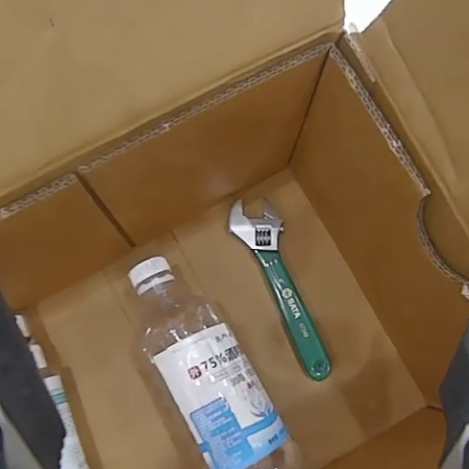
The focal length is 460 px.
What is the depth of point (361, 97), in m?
0.21
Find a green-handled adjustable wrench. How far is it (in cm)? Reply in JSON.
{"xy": [260, 234], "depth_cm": 30.2}
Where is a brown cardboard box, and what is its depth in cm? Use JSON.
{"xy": [16, 142], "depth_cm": 17.0}
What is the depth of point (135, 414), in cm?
29.3
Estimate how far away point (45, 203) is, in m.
0.20
